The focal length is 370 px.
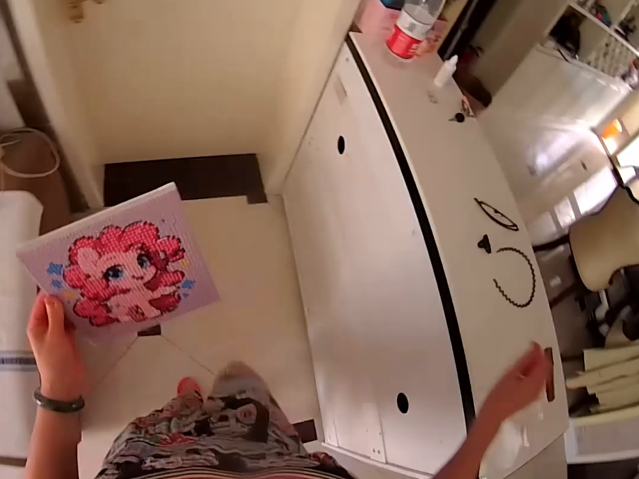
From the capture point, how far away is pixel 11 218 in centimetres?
75.7

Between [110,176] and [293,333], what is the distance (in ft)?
4.015

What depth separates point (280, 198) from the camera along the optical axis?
5.636ft

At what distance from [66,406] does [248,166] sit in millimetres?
1500

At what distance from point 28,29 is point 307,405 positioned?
1714mm

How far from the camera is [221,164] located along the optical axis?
1.700 m

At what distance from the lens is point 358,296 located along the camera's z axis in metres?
1.065

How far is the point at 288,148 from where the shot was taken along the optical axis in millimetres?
1467

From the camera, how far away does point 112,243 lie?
347mm

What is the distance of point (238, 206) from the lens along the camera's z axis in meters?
1.835

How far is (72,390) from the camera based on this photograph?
33.7 cm

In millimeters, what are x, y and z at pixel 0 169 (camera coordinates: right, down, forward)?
(-902, -177, 748)

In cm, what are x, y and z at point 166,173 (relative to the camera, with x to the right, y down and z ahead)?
(-77.6, -33.1, 174.4)

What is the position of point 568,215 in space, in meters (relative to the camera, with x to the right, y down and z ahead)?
(3.314, -0.189, 4.047)

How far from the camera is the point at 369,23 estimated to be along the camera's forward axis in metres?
0.913
